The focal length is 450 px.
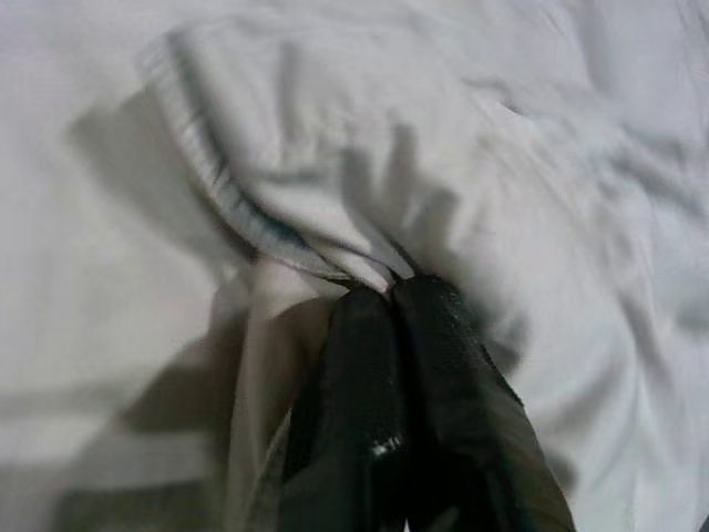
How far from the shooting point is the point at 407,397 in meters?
0.063

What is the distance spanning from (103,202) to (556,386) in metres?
0.100

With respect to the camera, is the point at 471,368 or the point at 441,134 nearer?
the point at 471,368

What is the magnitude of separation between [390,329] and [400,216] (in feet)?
0.077

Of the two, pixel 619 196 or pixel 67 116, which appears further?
pixel 619 196

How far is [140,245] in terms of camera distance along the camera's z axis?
0.305ft

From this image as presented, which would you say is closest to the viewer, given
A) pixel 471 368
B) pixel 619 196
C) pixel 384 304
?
pixel 471 368

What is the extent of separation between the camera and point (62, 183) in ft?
0.299

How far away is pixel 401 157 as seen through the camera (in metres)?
0.087

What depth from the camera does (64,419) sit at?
0.265 ft

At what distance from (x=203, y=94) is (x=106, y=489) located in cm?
7.6

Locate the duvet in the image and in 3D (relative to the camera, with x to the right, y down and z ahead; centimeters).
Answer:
(331,238), at (-0.5, -0.5, 8.7)

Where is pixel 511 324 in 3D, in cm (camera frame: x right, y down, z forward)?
(2.9, 1.1, 8.4)

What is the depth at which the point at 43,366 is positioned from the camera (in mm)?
82

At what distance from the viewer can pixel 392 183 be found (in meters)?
0.087

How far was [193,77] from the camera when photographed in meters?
0.086

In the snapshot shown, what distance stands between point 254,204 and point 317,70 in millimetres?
29

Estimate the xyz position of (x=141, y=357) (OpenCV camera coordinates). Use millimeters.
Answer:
(-43, 18, 87)
